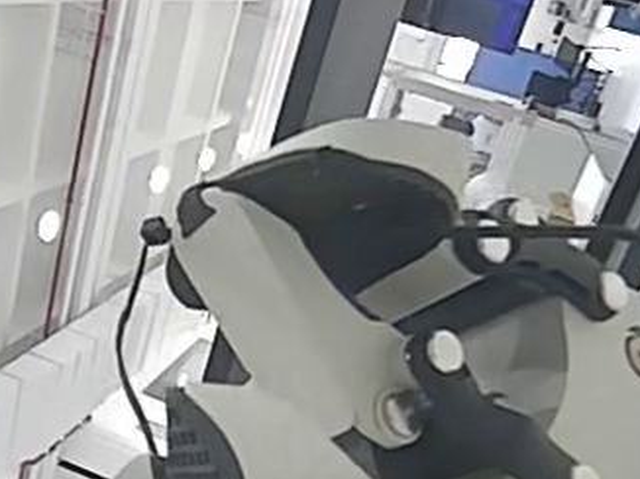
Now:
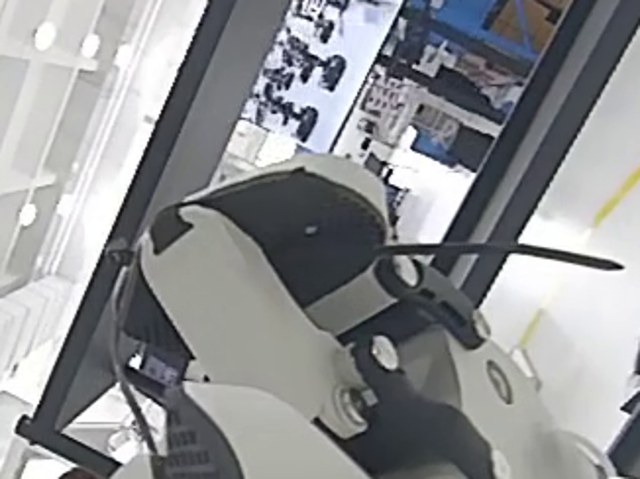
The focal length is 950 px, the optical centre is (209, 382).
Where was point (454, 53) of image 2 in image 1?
out of view
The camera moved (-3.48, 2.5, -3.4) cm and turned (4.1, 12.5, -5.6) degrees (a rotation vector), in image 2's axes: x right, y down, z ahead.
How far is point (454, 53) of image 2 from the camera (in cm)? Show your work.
Same point in image 1: out of view, so can't triangulate
Depth by eye ≈ 379.5 cm
